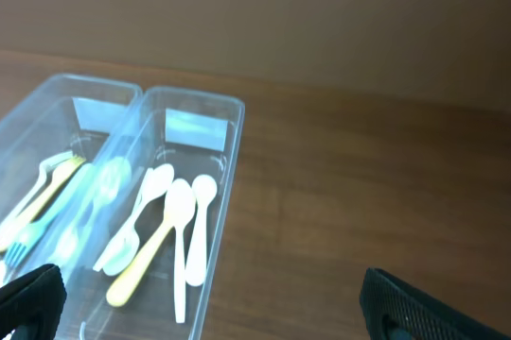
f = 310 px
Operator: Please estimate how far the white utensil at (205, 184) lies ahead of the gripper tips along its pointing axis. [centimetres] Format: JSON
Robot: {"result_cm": 29.8}
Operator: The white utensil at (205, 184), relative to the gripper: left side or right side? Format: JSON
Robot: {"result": "left"}
